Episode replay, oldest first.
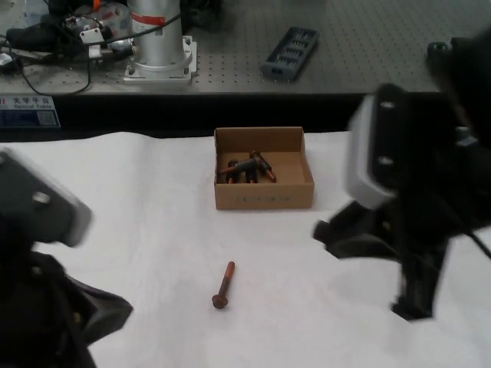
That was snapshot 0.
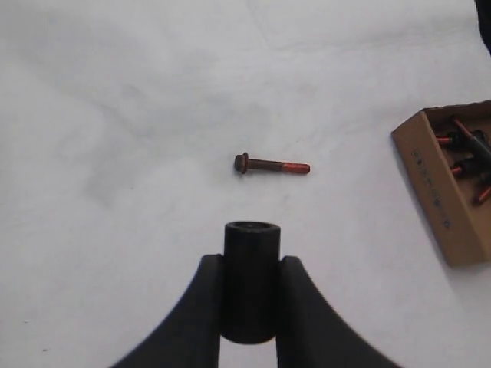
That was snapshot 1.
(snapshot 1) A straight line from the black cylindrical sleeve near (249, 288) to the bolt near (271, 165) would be 25 centimetres long.
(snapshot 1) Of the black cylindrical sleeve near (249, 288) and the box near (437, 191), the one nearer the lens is the black cylindrical sleeve.
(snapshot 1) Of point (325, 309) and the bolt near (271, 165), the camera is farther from the bolt near (271, 165).
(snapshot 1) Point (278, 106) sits 38 centimetres from the camera.
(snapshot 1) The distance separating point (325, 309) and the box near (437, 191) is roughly 32 centimetres.
